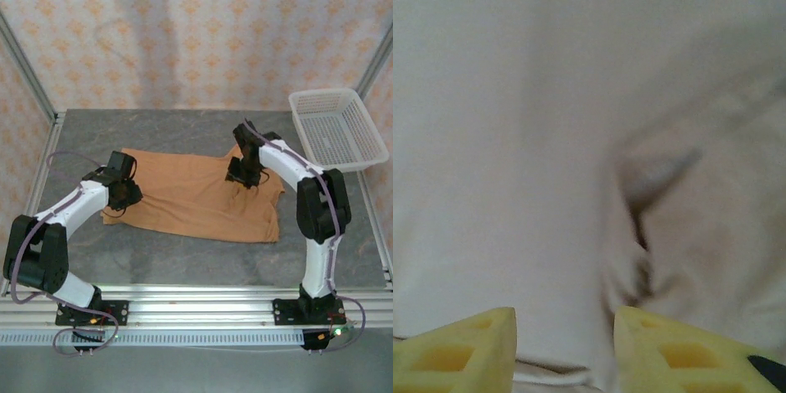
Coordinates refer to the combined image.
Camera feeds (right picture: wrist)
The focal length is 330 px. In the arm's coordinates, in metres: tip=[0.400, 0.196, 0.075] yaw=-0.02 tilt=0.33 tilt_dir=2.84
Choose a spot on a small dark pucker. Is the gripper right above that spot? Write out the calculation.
Small dark pucker: pixel (640, 201)
Going straight down, the gripper lands at: (605, 236)
Offset right in the picture: about 0.014 m
Offset up in the picture: about 0.018 m
Picture right, in the arm's axes = (cos(yaw), sin(yaw)) = (cos(-0.02), sin(-0.02)) = (1.000, -0.020)
Picture up, in the arm's axes = (-sin(yaw), cos(yaw)) = (0.020, 1.000)
Move = offset right * picture right + offset up * picture up = 0.014 * (1.000, -0.020) + 0.018 * (0.020, 1.000) = (0.014, 0.018) m
Target = tip + move = (0.400, 0.196) + (0.014, 0.018) = (0.414, 0.214) m
Length of the move = sqrt(0.014^2 + 0.018^2) = 0.023 m
Lined up (within 0.02 m)? 0.023 >= 0.02, so no
